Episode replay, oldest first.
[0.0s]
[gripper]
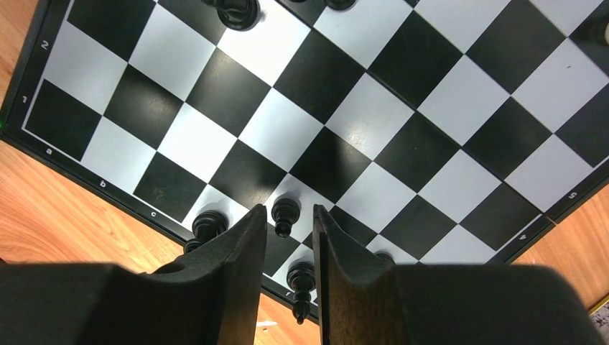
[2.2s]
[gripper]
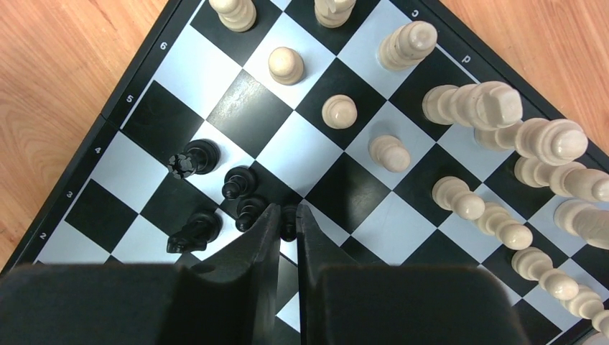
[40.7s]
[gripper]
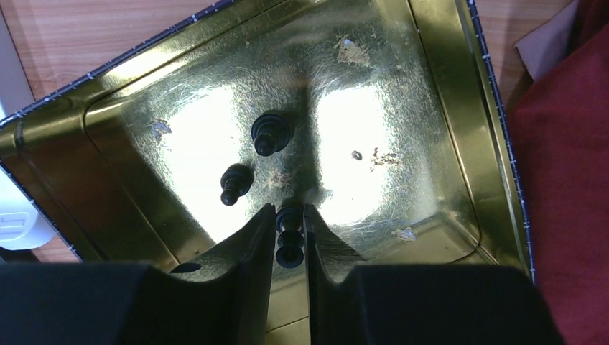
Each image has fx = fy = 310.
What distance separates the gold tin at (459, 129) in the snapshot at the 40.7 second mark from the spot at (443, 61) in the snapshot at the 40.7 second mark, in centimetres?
3.5
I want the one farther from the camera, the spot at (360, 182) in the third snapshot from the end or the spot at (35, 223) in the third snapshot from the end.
spot at (35, 223) in the third snapshot from the end
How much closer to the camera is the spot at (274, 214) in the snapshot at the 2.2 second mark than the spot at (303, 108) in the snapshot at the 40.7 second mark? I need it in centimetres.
2.7
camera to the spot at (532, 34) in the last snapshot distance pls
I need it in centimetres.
14.4
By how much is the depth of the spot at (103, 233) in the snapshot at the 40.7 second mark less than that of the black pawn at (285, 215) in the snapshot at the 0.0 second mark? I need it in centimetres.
3.2
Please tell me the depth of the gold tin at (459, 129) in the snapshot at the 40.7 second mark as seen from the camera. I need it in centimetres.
15.0
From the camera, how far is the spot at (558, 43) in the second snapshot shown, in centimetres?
15.1
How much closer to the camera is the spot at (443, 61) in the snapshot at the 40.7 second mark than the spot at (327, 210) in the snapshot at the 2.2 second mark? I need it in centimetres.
2.6
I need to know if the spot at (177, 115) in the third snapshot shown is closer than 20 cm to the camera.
Yes
